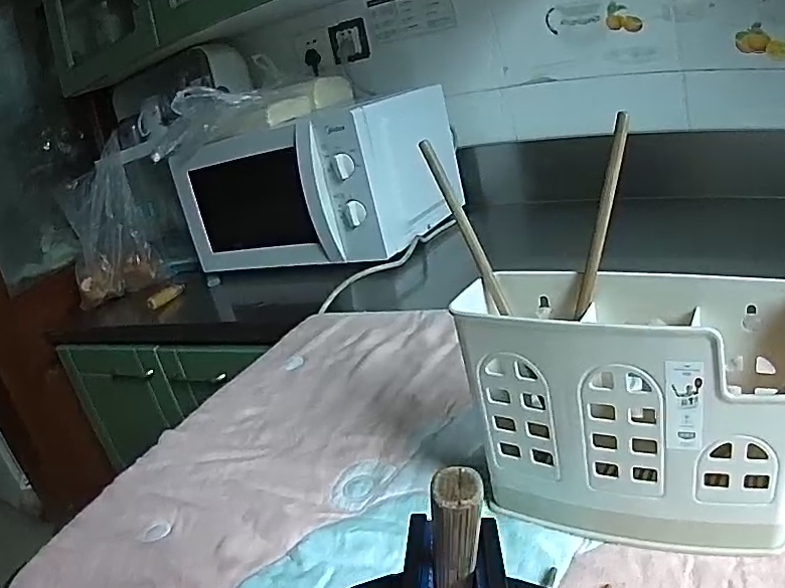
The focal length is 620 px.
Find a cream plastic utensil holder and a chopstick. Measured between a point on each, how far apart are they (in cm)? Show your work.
Cream plastic utensil holder: at (638, 424), depth ≈ 30.6 cm
Chopstick: at (482, 260), depth ≈ 36.5 cm
Gap in the image plane ≈ 12.1 cm
Depth gap = 36.5 − 30.6 = 5.9 cm
Distance = √(gap in the image plane² + depth gap²) = √(12.1² + 5.9²) = 13.5 cm
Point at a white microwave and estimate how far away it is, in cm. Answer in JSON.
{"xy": [336, 184], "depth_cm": 89.3}
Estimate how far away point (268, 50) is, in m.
1.198
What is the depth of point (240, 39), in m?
1.191
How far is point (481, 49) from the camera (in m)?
1.043
